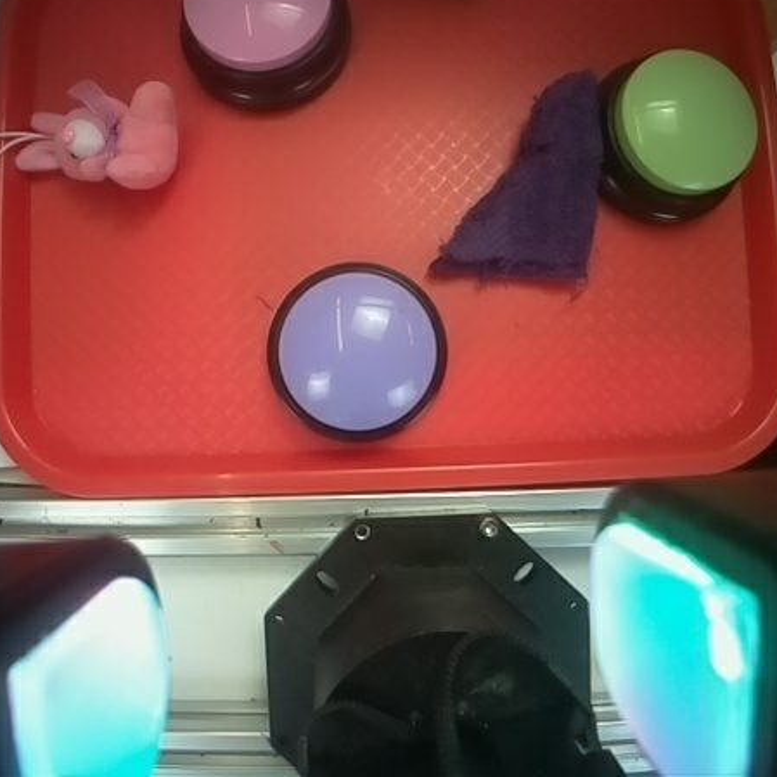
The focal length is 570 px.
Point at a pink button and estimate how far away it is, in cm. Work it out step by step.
Location: (262, 18)
Endpoints: (184, 9), (331, 9)
Span in pixels = 331 - 184 = 147 px
Actual span ≈ 7.3 cm
Depth = focal length · actual span / span in pixels = 570 · 7.3 / 147 = 28.3 cm
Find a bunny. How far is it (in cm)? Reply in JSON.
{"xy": [115, 135], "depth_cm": 27.7}
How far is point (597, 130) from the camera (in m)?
0.284
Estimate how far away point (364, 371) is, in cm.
26.5
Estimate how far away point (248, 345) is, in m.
0.295
